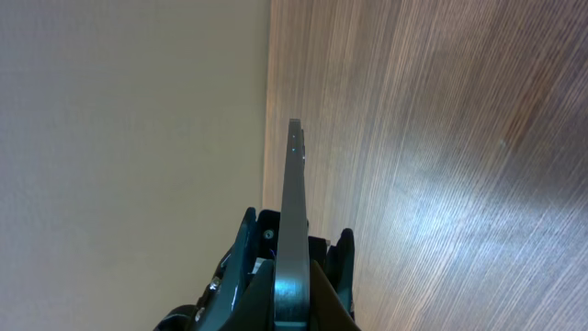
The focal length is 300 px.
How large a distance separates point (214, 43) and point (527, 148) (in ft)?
1.39

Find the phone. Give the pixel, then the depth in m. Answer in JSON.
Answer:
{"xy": [290, 184], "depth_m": 0.113}

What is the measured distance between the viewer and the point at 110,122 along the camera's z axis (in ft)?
1.36

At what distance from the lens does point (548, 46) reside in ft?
0.80

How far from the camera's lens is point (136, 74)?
40.7cm

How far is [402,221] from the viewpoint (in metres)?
0.40

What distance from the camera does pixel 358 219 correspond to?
0.47 meters

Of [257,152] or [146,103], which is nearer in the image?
[146,103]

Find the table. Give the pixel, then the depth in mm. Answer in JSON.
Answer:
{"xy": [441, 138], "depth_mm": 331}

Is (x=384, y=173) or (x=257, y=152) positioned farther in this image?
(x=257, y=152)

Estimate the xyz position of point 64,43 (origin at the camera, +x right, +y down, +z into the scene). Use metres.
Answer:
(-0.265, -0.141, 0.345)

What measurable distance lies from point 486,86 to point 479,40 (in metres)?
0.04

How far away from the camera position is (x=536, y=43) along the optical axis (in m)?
0.25

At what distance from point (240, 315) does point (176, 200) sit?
1.710 ft

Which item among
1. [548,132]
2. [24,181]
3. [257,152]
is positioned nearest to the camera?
[548,132]

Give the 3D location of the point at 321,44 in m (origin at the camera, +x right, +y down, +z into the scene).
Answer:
(0.043, -0.172, 0.427)

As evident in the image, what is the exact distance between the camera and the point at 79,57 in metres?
0.36

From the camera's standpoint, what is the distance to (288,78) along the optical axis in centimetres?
50.0

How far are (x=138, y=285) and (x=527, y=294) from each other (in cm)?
61.2
